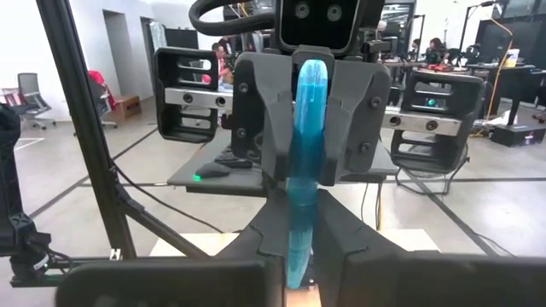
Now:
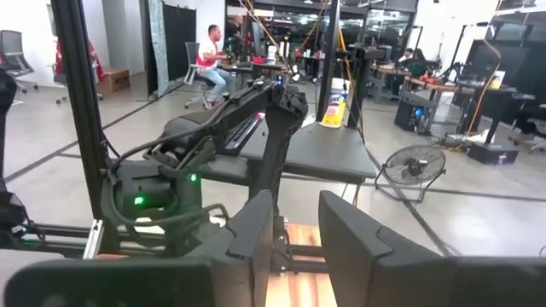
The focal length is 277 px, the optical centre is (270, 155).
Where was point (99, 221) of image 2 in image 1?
[117, 250]
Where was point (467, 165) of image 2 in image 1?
[491, 150]
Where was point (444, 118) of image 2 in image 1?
hidden
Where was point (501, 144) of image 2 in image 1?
[525, 124]
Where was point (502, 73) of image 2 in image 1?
[517, 51]
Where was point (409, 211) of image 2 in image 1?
[436, 205]
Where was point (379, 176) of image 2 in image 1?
[399, 171]
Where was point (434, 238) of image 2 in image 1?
[467, 229]
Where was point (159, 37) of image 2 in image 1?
hidden
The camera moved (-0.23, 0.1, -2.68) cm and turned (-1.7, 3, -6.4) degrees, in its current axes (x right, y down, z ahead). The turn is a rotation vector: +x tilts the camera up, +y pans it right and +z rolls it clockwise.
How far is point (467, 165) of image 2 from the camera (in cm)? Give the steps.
In image 1: (491, 150)
Lens distortion: small
Corrected for the turn = (491, 150) rotated by (1.7, -3, 6.4) degrees = (468, 165)
Shift in x = 468 − 467 = 1 px, too small to triangulate
Depth ≈ 376.5 cm
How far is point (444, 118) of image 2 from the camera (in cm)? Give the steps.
In image 1: hidden, so can't triangulate
Depth ≈ 505.7 cm
